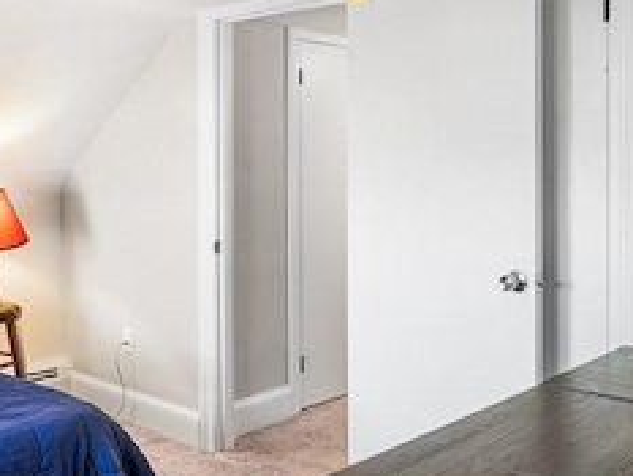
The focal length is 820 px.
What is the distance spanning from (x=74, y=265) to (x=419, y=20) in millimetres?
2445

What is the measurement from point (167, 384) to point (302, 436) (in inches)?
27.8

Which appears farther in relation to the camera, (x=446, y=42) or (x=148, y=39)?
(x=148, y=39)

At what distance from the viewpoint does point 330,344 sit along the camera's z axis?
4.62 metres

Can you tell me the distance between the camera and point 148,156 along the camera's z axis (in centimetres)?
401

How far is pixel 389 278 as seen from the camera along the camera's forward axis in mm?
3188

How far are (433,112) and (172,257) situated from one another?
61.1 inches

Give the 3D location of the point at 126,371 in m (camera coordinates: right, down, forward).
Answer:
(-1.00, 0.69, 4.23)

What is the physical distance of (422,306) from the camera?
3107 mm

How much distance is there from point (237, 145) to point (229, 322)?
0.84 meters

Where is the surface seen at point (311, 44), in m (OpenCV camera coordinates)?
(-0.04, -1.04, 4.39)

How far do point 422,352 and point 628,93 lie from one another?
113 cm

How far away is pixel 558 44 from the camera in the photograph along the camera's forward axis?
283 centimetres

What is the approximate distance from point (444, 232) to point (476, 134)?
37 centimetres

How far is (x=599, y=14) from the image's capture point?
274 cm

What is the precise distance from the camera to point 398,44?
10.1 feet

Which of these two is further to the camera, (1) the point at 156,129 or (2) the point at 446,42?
(1) the point at 156,129

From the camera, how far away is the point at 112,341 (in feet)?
14.0

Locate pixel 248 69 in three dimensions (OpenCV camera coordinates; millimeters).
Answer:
(-345, -830, 3968)

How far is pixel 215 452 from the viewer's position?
151 inches
